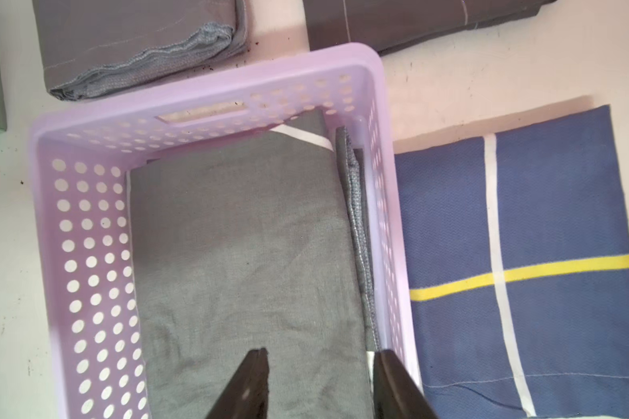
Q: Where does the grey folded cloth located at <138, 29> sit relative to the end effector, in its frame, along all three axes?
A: 178 mm to the left / 120 mm up / 227 mm forward
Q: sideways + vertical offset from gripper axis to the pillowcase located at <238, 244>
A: 77 mm to the left / 34 mm down
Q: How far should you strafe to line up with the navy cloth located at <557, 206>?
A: 169 mm to the right
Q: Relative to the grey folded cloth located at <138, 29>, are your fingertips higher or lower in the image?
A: Lower
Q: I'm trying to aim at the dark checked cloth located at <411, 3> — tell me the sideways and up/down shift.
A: 64 mm to the right / 133 mm up
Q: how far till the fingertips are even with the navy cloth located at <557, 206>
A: Approximately 119 mm
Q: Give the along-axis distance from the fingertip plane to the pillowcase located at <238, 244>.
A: Approximately 126 mm
